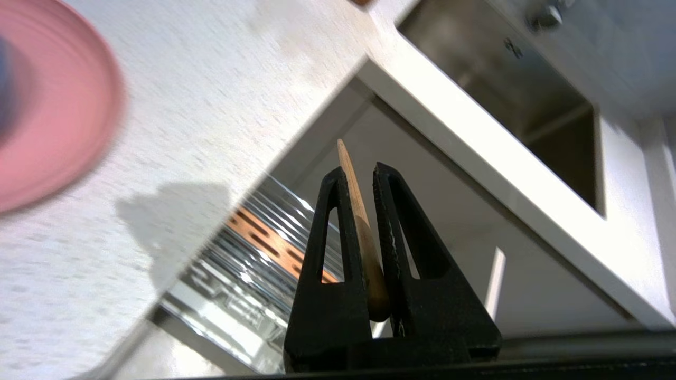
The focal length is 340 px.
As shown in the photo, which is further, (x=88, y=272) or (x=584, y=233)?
(x=584, y=233)

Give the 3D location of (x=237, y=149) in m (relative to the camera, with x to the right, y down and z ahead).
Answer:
(-0.083, -0.038, 0.292)

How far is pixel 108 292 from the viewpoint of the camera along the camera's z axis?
0.701 feet

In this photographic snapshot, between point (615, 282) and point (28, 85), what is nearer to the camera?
point (28, 85)

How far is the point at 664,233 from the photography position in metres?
0.67

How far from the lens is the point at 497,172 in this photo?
0.48 metres

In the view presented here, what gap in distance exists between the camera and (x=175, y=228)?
245mm

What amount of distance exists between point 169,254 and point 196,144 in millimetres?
91

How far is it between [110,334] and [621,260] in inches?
27.59

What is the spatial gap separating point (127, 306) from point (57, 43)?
0.657 ft

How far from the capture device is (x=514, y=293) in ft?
2.38

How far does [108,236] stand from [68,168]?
52mm

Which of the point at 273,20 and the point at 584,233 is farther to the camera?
the point at 584,233

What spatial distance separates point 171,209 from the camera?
24.9cm

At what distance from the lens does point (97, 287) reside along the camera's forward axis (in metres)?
0.21

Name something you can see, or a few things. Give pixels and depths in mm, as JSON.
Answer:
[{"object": "pink plate", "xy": [47, 106], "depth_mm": 237}]

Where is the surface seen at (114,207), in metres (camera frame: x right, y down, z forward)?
(-0.151, 0.009, 0.234)

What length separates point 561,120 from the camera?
37.59 inches
